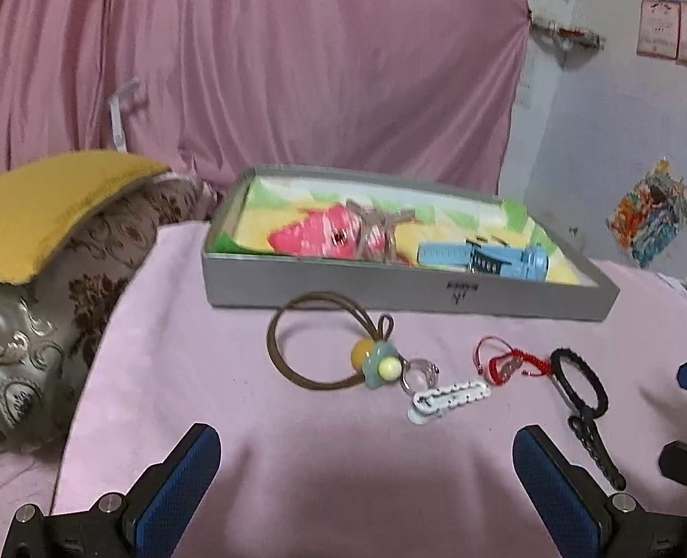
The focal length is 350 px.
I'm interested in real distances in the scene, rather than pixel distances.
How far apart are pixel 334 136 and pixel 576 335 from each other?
1.184m

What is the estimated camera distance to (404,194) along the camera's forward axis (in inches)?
17.60

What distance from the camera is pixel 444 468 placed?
137 millimetres

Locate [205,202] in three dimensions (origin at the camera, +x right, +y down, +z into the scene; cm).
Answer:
(-44.9, -25.7, 107.1)

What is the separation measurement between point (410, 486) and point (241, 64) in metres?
1.334

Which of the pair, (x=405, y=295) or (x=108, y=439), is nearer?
(x=108, y=439)

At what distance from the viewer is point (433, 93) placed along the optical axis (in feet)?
3.886

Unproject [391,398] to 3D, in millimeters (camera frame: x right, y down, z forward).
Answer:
(24, 60, 170)

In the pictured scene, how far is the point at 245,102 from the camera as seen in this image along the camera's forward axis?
3.768 feet

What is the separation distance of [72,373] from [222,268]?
0.368 m

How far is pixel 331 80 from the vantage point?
1.128 m

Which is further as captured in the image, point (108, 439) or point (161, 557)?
point (108, 439)

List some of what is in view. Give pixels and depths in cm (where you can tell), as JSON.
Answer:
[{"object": "white hair clip", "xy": [448, 399], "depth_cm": 16.8}, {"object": "blue watch", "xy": [488, 260], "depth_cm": 27.4}, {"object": "pink curtain", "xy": [258, 43], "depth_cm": 102.5}, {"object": "red string bracelet", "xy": [511, 367]}, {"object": "patterned pillow", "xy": [0, 349]}, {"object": "bead", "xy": [310, 353], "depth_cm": 19.2}]

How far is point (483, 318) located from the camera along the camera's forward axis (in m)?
0.242

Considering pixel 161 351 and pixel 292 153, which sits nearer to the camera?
pixel 161 351

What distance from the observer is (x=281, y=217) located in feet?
1.133

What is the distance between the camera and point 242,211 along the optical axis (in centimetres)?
34.3

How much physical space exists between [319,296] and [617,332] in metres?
0.288
